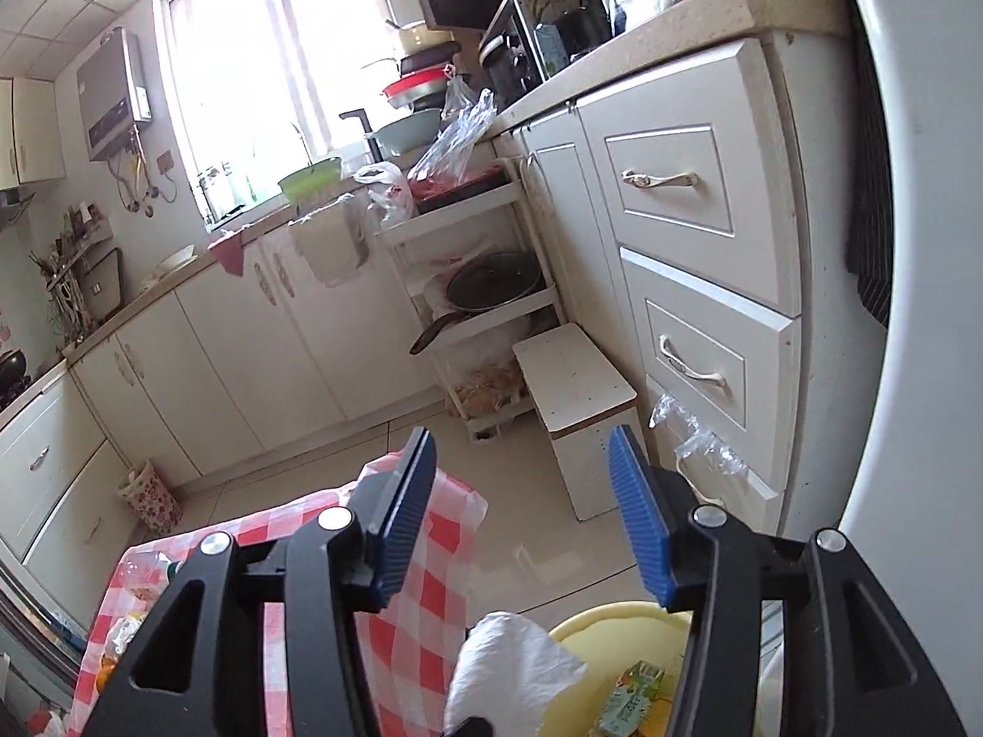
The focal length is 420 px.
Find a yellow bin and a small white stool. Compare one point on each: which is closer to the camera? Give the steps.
Yellow bin: pixel (608, 637), depth ≈ 38.3 cm
Small white stool: pixel (582, 399), depth ≈ 75.6 cm
Comparison: 38.3 < 75.6
Closer: yellow bin
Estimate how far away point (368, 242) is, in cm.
109.6
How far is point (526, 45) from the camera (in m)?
0.96
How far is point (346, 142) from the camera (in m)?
1.54
